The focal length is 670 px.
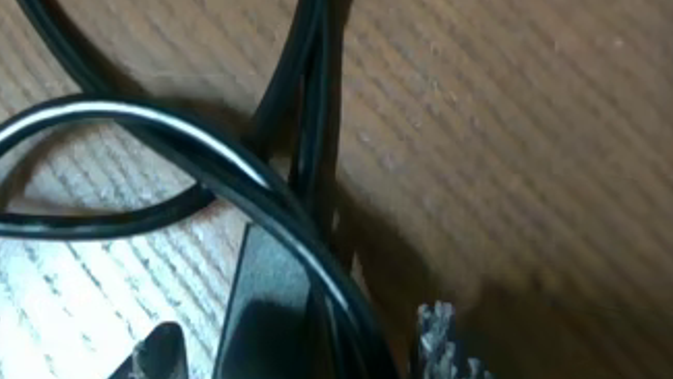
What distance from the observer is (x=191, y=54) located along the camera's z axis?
0.392ft

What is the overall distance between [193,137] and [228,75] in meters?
0.018

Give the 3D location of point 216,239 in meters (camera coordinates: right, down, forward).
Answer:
(-0.021, 0.009, 0.117)

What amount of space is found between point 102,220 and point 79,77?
2.7cm

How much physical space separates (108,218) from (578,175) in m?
0.079

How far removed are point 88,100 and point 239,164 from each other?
0.029 metres

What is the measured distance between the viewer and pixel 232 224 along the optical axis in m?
0.117

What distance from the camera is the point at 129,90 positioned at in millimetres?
120

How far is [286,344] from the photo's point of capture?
0.355 ft

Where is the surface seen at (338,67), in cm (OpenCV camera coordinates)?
(0.0, -2.1, 11.7)

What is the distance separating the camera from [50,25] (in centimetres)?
12.0

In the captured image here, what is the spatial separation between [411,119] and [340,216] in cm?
2.0

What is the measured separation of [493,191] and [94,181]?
7.0 centimetres

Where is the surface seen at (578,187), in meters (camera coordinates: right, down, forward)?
(0.039, -0.001, 0.112)

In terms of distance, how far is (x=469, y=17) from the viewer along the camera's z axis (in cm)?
11.5

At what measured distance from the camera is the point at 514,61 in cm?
11.4

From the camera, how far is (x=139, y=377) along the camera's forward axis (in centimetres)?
7.6

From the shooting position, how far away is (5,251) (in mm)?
120
